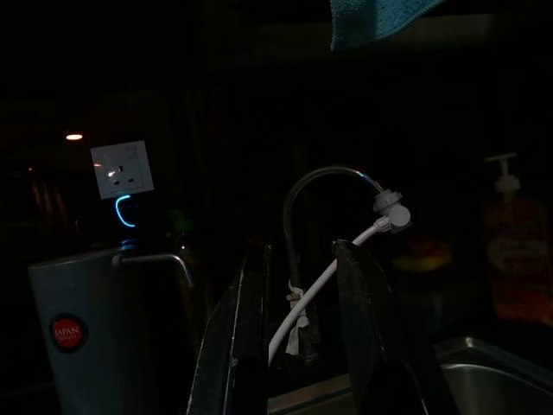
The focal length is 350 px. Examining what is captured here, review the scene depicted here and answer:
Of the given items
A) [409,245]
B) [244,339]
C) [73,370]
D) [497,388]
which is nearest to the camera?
[244,339]

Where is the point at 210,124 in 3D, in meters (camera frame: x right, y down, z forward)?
(-0.116, -0.128, 0.592)

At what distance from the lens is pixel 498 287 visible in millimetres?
580

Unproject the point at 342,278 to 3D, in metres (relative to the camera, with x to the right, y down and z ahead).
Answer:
(0.018, 0.023, 0.102)

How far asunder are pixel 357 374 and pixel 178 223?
47.9cm

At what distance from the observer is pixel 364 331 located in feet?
0.253

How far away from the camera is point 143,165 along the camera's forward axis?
0.566 meters

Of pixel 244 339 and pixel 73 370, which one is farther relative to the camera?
pixel 73 370

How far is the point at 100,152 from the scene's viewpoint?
551mm

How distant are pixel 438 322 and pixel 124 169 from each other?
0.582 m

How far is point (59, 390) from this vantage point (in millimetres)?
422

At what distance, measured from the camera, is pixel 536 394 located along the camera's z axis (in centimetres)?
45.2

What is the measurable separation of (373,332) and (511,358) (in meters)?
0.573

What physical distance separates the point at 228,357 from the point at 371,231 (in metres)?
0.446

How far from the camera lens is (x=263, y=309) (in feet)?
0.246

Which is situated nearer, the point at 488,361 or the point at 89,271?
the point at 89,271

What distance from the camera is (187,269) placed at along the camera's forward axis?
1.266 feet

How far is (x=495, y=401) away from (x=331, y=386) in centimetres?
22.7

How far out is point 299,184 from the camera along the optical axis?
1.736 feet

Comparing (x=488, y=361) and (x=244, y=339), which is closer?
(x=244, y=339)

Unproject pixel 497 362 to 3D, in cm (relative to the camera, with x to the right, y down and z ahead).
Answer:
(32.3, 24.1, 51.7)

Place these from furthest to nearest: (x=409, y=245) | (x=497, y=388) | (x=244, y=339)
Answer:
(x=409, y=245) → (x=497, y=388) → (x=244, y=339)

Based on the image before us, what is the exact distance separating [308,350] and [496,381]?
0.268m
